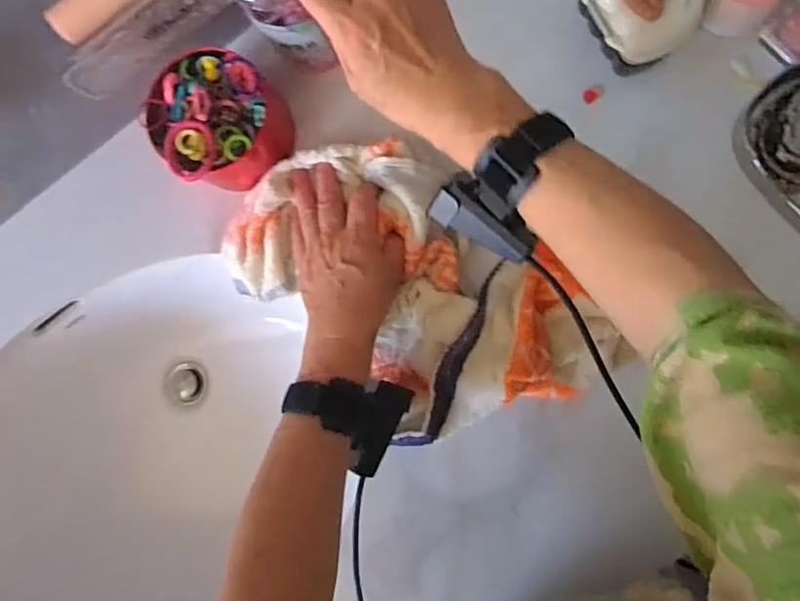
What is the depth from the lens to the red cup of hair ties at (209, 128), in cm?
46.3
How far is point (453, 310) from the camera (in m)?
0.428
